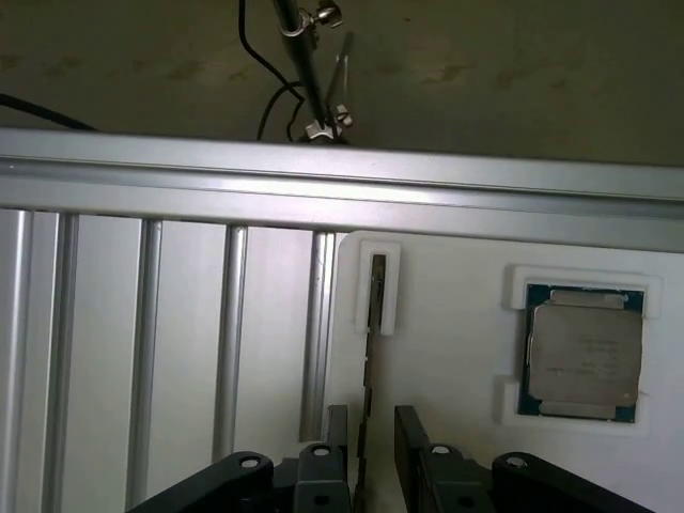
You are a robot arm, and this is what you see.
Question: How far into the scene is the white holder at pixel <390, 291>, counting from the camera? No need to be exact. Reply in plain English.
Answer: 158 mm, roughly.

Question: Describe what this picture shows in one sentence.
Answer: A black two-fingered gripper reaches over a white plate where a thin strip stands in a white slotted holder and a computer processor sits between white corner holders, beside a ribbed silver metal surface.

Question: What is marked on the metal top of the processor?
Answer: Faint lines of printed text

